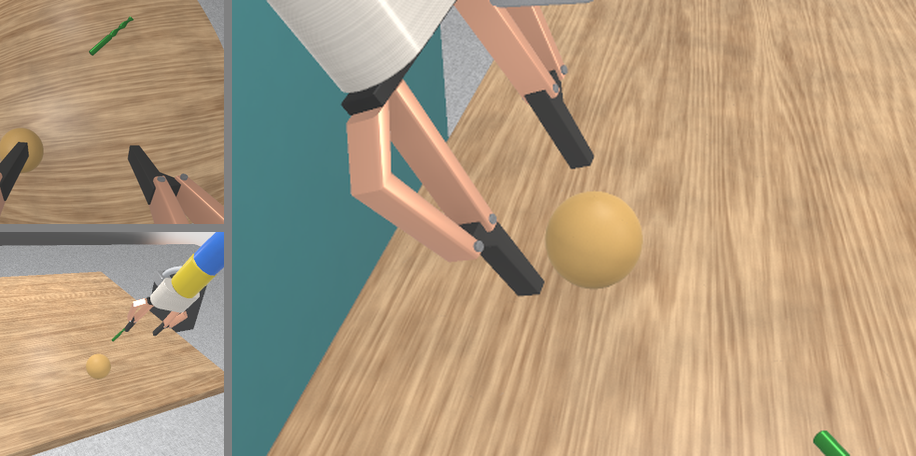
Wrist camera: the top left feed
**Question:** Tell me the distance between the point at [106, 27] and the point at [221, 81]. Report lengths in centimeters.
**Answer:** about 22.6 cm

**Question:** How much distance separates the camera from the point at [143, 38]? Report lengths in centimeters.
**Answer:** about 27.9 cm

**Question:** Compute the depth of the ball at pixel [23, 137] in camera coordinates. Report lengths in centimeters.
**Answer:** about 19.9 cm

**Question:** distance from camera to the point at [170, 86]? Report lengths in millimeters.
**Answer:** about 261 mm

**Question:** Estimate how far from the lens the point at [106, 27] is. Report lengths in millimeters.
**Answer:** about 288 mm

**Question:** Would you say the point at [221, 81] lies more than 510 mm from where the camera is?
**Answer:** no

